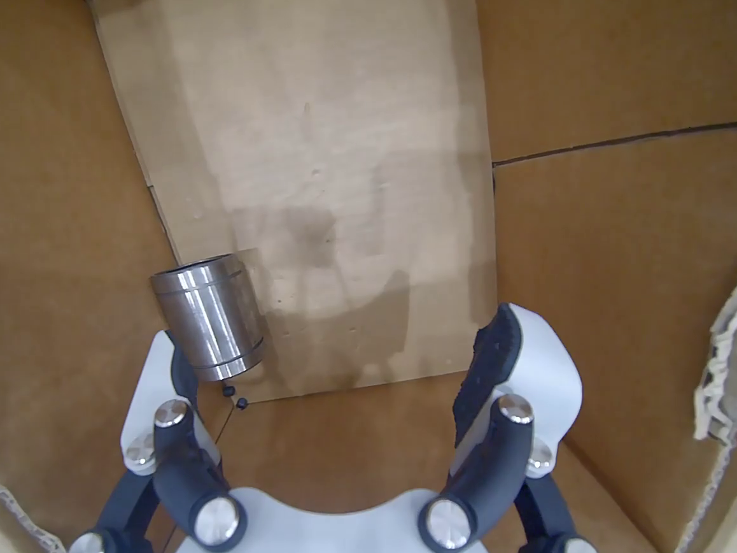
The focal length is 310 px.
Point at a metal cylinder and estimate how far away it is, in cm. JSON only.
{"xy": [207, 300], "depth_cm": 17.2}
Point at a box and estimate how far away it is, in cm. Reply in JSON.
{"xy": [620, 111], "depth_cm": 9.2}
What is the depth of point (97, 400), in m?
0.130
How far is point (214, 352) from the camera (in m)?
0.181
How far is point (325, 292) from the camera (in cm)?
21.9
